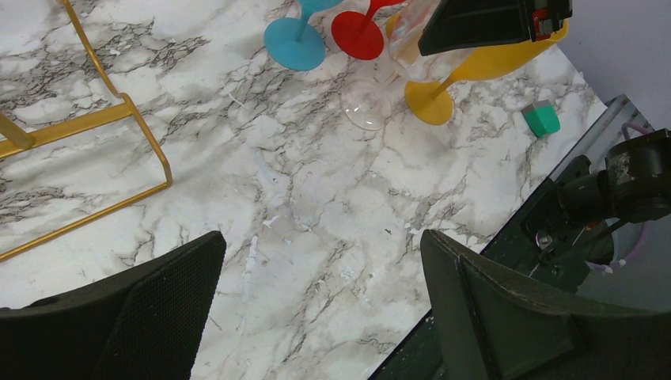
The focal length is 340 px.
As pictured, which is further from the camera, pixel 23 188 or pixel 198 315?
pixel 23 188

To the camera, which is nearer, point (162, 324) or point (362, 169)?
point (162, 324)

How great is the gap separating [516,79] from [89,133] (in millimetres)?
575

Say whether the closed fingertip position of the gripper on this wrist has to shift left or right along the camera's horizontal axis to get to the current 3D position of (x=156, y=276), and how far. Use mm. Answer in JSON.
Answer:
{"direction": "left", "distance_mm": 42}

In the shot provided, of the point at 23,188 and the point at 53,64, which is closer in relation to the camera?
the point at 23,188

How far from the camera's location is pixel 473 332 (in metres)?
0.09

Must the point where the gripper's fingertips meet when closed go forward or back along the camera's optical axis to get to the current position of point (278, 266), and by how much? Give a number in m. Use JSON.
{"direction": "forward", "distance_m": 0.176}

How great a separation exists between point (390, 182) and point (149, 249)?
0.25 metres

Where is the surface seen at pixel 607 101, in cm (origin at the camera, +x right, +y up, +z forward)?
(51.8, 17.8, 65.2)

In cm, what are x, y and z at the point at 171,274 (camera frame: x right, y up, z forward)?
(-4.9, -2.4, 10.0)

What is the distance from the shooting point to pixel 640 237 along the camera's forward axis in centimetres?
52.9

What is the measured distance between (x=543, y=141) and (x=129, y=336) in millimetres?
581

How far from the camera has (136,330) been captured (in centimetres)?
8.3

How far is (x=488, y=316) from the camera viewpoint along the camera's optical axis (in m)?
0.09

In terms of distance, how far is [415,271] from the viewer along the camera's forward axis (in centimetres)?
37.5

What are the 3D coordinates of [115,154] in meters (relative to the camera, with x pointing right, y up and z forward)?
(-0.199, 0.035, 0.304)

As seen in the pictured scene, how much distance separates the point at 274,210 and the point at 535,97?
0.46 m

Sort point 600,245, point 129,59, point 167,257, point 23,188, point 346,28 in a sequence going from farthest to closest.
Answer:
point 600,245
point 346,28
point 129,59
point 23,188
point 167,257

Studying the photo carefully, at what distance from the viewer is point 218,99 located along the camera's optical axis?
1.161 feet

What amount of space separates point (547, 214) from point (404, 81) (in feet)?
0.86

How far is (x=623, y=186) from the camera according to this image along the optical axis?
1.259ft

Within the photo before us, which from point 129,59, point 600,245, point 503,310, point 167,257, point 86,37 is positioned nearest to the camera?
point 503,310

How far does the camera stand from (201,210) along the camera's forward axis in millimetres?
315

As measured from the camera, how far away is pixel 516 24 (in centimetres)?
22.4

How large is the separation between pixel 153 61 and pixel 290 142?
15.7cm

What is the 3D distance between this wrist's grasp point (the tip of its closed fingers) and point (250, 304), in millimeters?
190

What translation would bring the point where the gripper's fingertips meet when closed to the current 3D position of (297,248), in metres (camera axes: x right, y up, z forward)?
(-0.034, -0.034, 0.188)
